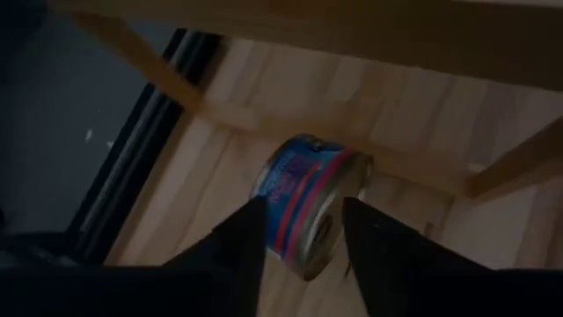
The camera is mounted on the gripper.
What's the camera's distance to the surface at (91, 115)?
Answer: Judging by eye, the surface at (91, 115) is 133.4 centimeters from the camera.
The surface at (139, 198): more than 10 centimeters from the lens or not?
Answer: yep
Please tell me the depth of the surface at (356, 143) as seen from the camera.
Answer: The surface at (356, 143) sits 22.4 centimeters from the camera.
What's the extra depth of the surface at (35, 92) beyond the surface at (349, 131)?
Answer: The surface at (35, 92) is farther from the camera than the surface at (349, 131) by 127.8 centimeters.
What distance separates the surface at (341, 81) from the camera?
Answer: The depth of the surface at (341, 81) is 24.2 centimeters.
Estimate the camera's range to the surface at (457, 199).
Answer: The depth of the surface at (457, 199) is 19.4 centimeters.
